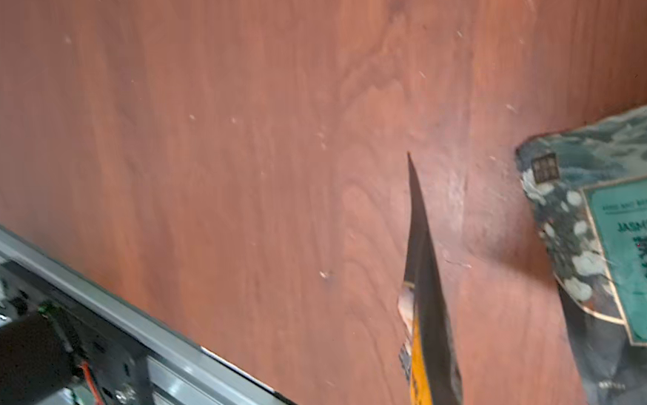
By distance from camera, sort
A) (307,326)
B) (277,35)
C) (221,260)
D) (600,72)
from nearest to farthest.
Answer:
1. (600,72)
2. (277,35)
3. (307,326)
4. (221,260)

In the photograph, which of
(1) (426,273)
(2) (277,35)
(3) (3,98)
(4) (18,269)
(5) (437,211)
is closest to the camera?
(1) (426,273)

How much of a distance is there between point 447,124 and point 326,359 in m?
0.142

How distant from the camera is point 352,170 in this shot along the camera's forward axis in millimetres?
214

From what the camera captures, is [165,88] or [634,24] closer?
[634,24]

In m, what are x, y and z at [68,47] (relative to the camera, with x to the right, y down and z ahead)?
(-0.145, -0.088, 0.345)

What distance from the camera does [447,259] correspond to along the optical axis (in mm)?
192

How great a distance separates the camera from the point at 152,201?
0.335 meters

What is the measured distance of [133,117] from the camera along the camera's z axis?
1.049ft

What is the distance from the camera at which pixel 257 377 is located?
1.038 ft

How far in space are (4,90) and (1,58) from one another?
0.073 feet

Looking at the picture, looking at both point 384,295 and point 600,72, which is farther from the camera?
point 384,295

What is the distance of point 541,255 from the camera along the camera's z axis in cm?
16.3

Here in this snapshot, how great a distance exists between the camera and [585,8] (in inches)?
5.08

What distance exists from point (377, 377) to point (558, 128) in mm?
147

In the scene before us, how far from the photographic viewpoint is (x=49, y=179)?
16.60 inches

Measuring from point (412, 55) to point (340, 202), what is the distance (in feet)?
0.241

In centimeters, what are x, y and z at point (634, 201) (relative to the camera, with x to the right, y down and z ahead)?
(8.8, 0.0, 12.6)

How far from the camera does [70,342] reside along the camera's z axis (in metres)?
0.448

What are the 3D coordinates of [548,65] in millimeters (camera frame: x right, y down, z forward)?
(70, -40, 141)

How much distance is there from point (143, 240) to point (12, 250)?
0.706 ft

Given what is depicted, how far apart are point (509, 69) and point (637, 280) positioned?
73 millimetres

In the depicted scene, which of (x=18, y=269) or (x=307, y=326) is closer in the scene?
(x=307, y=326)
